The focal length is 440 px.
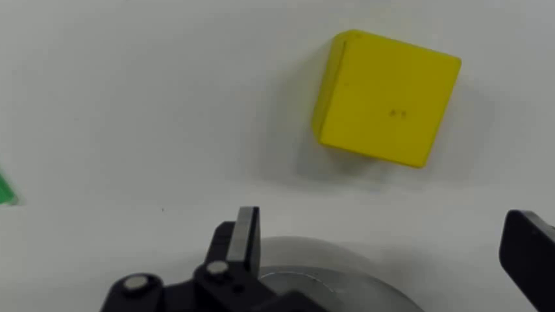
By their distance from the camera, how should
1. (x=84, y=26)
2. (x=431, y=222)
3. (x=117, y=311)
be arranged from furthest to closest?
(x=431, y=222)
(x=84, y=26)
(x=117, y=311)

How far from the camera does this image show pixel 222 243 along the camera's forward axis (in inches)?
5.24

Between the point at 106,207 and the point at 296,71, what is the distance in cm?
13.0

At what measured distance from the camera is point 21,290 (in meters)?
0.26

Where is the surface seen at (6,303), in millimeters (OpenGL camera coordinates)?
(-160, -88, -264)

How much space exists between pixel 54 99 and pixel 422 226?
212 millimetres

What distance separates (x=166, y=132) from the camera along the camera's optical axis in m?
0.24

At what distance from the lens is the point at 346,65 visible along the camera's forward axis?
0.19 m

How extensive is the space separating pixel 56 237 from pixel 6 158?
0.05 m

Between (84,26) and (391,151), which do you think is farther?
(84,26)

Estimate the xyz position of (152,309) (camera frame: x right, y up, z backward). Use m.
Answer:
(-0.028, -0.034, -0.099)

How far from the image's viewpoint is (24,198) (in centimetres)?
25.0

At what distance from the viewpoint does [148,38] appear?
0.23m

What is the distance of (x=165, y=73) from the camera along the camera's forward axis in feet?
0.77

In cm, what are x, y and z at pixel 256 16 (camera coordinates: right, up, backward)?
(-1.0, 7.0, -22.9)

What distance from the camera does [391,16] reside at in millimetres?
228

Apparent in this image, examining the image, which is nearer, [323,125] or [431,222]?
[323,125]

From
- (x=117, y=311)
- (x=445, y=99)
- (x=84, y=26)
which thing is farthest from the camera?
(x=84, y=26)

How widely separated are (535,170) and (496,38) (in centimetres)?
7.7

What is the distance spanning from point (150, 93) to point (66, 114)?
4.7 centimetres

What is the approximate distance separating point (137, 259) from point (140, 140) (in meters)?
0.07

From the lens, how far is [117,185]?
0.813 ft

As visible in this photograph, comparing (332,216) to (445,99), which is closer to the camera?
(445,99)
